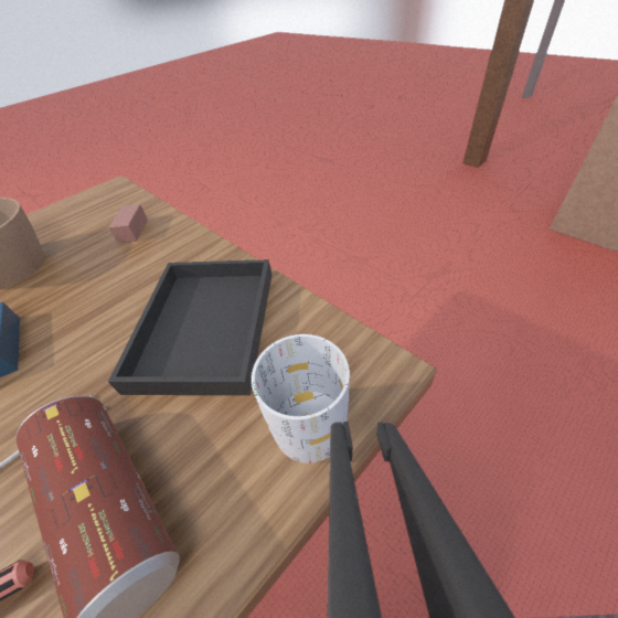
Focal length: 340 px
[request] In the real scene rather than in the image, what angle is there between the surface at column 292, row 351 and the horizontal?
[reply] 90°.
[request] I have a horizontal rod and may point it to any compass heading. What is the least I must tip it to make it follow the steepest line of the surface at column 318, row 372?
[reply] 88°.
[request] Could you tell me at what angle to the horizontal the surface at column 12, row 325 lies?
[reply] 90°.
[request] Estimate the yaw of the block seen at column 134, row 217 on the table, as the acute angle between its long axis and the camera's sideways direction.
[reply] 88°.
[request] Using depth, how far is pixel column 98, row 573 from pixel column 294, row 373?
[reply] 5.8 in.
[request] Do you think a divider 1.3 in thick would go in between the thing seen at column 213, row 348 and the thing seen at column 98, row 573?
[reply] No.
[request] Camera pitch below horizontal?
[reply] 47°.
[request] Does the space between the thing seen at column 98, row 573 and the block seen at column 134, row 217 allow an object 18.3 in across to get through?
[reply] No.
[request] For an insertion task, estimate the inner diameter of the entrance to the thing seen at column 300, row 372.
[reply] 2.2 in.
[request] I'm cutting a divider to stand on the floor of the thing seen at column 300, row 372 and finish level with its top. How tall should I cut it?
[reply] 2.7 in.
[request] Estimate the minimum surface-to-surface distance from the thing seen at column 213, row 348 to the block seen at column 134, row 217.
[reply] 4.1 in.
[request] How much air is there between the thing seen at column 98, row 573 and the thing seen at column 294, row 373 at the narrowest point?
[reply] 3.1 in.
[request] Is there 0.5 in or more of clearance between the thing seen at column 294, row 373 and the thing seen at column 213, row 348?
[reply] Yes.
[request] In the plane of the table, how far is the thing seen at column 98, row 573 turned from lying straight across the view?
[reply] 48°.
